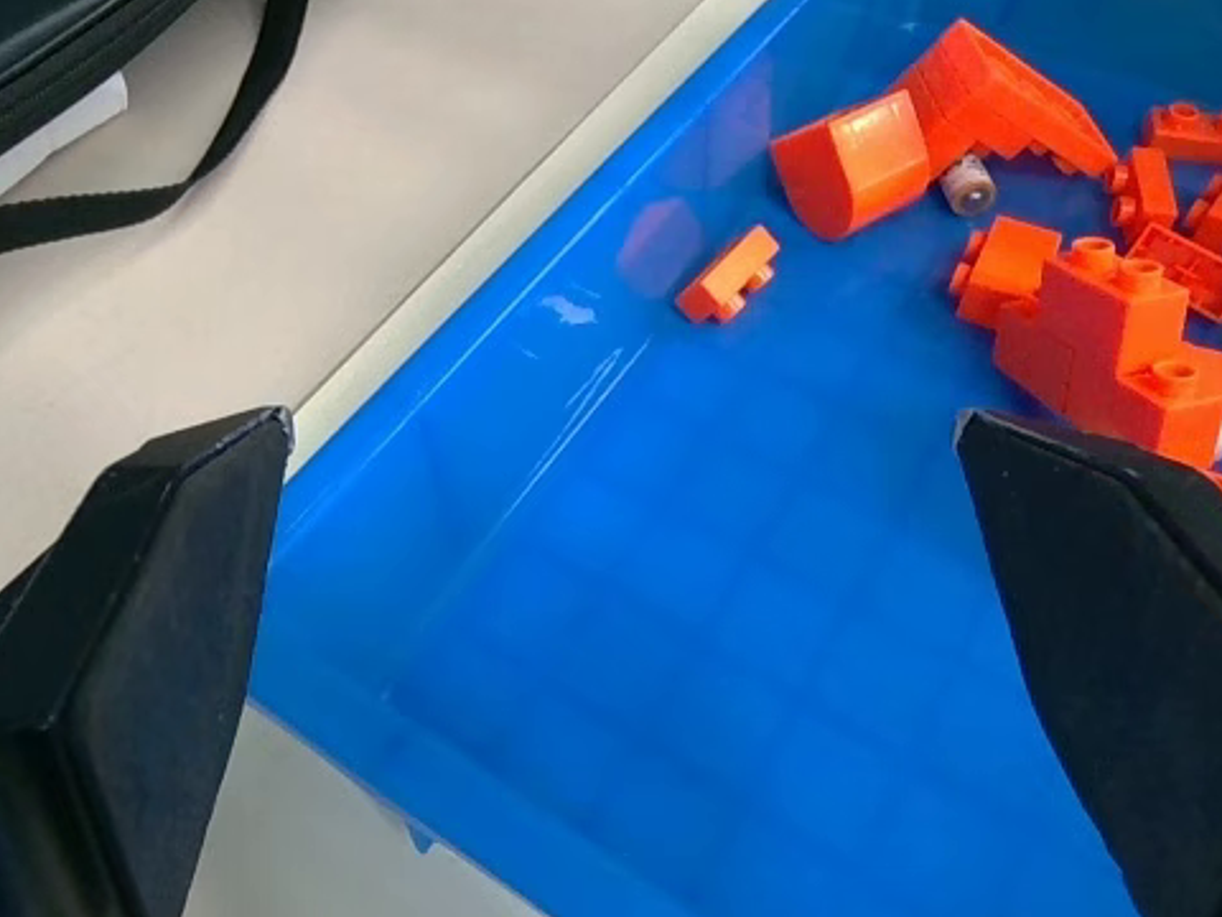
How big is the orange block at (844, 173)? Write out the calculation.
Actual size ≈ 3.8 cm
Edge pixels: (787, 196), (922, 143)
Size in the image = √((922 - 787)² + (196 - 143)²) = 145 px
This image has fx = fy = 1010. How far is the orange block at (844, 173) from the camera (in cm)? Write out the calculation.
Depth = focal length × actual size / size in the image = 1010 × 3.8 / 145 = 26.5 cm
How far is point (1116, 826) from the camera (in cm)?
7.8
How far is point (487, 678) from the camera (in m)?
0.21
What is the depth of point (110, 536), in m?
0.07
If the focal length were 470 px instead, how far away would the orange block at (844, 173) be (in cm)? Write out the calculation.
Depth = focal length × actual size / size in the image = 470 × 3.8 / 145 = 12.3 cm
